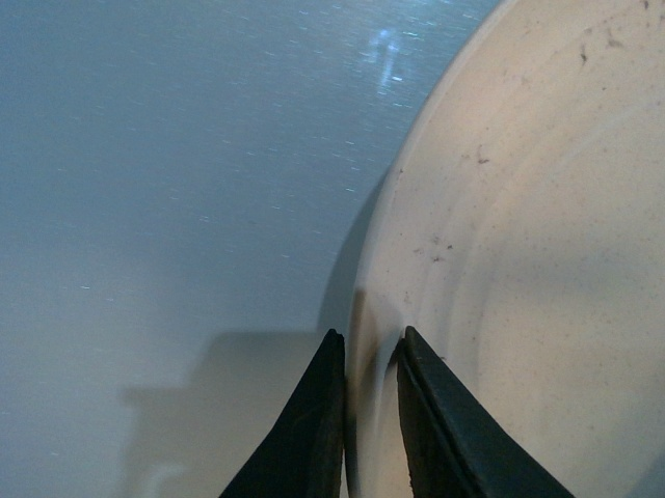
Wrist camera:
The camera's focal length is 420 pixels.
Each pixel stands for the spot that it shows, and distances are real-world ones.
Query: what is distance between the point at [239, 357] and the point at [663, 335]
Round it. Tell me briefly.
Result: Roughly 12 cm.
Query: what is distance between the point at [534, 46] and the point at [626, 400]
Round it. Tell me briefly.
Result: Roughly 10 cm.
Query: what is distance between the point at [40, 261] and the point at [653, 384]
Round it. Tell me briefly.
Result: Roughly 17 cm.
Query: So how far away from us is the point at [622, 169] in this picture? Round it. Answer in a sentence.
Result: The point at [622, 169] sits about 11 cm away.
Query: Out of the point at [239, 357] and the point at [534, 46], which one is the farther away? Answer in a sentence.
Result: My answer is the point at [239, 357].
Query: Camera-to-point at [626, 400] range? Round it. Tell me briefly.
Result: Depth: 11 cm.
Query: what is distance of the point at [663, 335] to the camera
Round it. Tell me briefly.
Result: Around 11 cm.
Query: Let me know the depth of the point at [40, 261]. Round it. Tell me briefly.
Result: Depth: 11 cm.
